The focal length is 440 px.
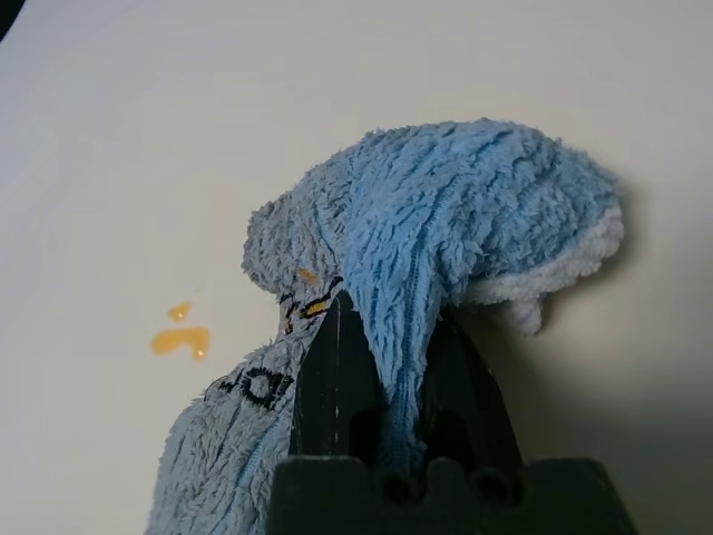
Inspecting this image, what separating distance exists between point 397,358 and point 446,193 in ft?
0.14

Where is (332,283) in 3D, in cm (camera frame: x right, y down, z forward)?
(-0.5, 0.5, 12.3)

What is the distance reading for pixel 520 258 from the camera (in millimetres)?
111

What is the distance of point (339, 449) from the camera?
0.235 feet

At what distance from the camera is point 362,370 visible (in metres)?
0.09

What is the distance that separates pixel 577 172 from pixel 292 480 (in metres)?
0.10

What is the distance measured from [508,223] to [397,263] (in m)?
0.03

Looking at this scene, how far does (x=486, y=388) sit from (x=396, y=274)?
0.097 feet

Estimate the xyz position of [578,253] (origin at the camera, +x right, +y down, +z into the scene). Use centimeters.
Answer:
(5.9, -0.3, 11.2)

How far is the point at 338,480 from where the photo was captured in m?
0.06

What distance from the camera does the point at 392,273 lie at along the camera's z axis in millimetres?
97

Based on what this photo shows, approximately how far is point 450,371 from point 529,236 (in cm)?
4.3

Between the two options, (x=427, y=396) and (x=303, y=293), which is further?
(x=303, y=293)

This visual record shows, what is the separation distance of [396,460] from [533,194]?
0.07m

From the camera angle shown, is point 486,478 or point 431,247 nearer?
point 486,478

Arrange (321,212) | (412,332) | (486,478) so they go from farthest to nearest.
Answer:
(321,212)
(412,332)
(486,478)

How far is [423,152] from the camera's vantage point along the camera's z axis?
4.47 inches

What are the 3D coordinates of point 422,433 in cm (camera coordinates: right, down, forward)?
(1.4, 3.2, 8.4)

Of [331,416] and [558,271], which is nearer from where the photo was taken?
[331,416]

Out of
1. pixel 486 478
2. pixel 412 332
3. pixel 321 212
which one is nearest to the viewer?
pixel 486 478

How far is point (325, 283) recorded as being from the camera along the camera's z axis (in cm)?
12.4

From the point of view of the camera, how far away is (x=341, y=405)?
8.0 centimetres

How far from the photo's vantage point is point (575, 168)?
0.11 m
